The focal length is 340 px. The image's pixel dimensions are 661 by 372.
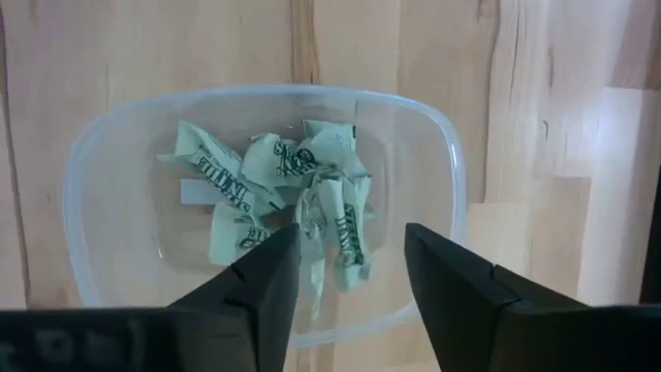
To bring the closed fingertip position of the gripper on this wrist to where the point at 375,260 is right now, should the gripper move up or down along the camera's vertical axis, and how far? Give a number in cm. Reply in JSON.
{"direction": "down", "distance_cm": 2.3}

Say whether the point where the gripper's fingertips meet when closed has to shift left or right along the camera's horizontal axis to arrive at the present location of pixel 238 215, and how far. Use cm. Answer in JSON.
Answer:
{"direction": "left", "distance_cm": 5.0}

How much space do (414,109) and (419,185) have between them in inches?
1.60

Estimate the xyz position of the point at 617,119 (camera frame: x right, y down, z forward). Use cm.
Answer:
(17.6, -4.0, 20.3)

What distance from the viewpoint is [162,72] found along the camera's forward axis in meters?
0.150

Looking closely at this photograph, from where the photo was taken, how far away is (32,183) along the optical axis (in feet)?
0.476

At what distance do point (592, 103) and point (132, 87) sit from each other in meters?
0.248

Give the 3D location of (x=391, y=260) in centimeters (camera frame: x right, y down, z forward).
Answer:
(3.5, 4.2, 18.4)

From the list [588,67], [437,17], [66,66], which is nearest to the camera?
[66,66]

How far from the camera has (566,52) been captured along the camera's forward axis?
0.190 metres

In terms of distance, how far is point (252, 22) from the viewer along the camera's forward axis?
155mm

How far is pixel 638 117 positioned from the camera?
0.206 metres

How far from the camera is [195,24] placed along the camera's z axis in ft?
0.492

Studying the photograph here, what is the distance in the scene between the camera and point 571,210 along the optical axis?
206mm

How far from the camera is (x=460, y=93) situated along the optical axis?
0.181 m

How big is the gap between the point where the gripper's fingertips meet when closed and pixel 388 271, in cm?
8.4

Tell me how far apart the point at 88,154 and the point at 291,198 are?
0.303 ft

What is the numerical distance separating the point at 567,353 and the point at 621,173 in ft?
0.730

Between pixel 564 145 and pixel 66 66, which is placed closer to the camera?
pixel 66 66

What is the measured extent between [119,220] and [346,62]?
131mm

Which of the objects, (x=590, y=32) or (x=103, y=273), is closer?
(x=103, y=273)

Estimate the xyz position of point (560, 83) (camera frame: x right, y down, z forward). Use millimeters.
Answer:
(133, -58, 192)

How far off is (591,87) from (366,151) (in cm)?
14.3

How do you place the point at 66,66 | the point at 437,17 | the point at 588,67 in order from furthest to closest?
the point at 588,67
the point at 437,17
the point at 66,66

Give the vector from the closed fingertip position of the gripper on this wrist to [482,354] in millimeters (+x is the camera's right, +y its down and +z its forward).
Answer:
(21, 16, -41)

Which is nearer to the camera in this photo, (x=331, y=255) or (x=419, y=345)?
(x=331, y=255)

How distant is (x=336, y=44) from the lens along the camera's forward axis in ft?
0.537
